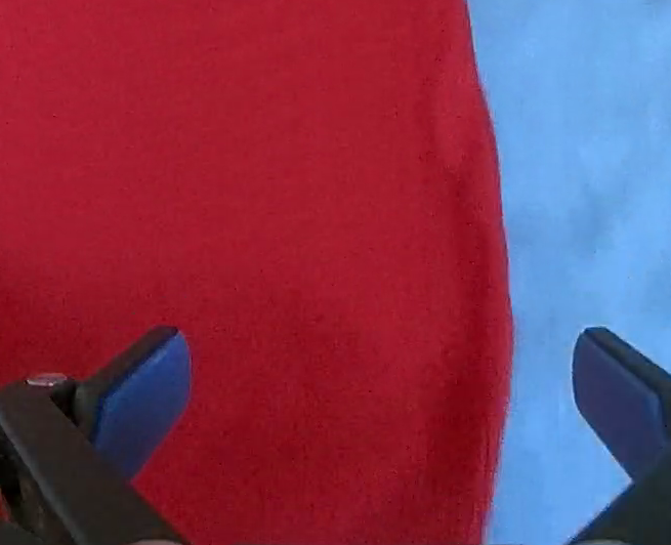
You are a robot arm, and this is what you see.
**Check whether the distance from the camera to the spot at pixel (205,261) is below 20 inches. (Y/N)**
Y

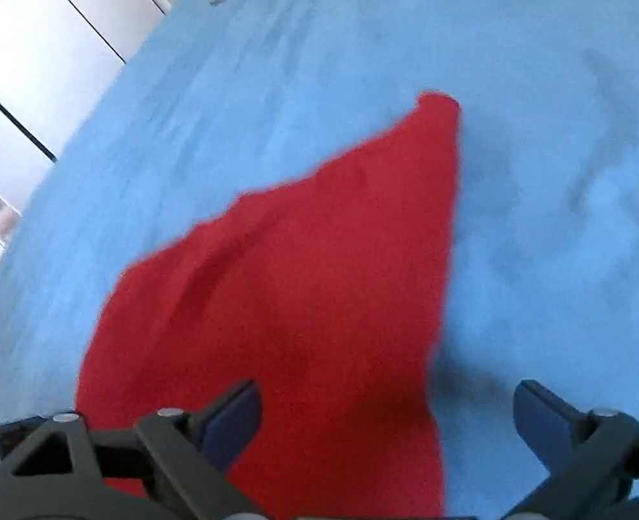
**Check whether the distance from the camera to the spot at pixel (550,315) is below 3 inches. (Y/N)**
N

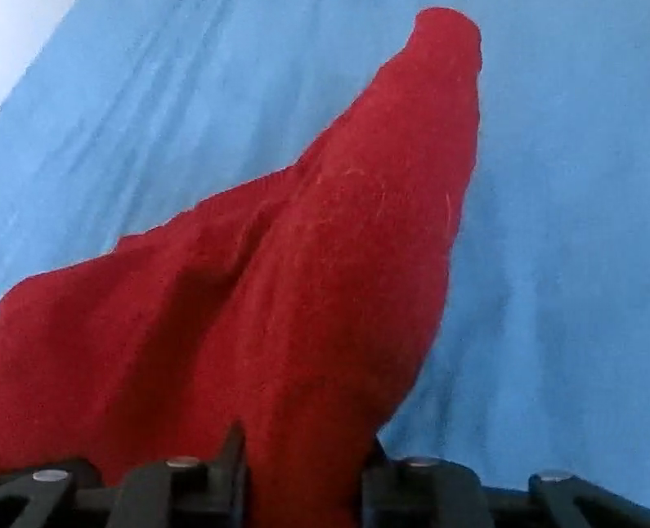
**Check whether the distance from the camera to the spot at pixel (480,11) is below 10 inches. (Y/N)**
N

